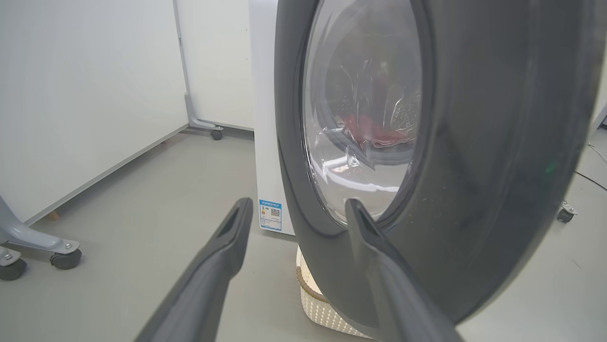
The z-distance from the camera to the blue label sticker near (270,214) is 26 inches.
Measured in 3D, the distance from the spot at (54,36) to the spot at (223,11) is 23 inches.
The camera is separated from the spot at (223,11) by 37 inches.
